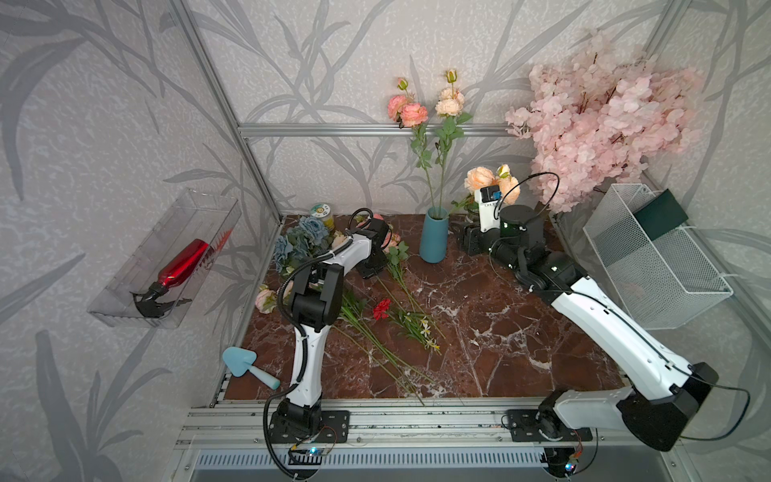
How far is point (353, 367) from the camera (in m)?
0.851
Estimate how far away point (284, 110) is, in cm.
92.8
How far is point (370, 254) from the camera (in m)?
0.786
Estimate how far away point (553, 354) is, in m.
0.872
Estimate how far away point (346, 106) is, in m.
0.924
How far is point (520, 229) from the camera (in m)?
0.499
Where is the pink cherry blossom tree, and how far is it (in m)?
(592, 116), 0.742 m
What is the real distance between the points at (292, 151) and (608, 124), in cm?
92.8
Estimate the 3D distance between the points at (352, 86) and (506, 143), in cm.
54.4
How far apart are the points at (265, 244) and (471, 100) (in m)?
0.932
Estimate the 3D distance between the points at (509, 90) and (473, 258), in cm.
56.2
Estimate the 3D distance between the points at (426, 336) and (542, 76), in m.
0.780
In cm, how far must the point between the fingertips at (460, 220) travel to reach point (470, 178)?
11.8
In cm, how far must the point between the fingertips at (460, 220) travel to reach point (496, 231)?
12.6
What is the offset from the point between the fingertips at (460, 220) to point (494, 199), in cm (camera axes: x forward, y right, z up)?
-12.2, 4.4, 3.3
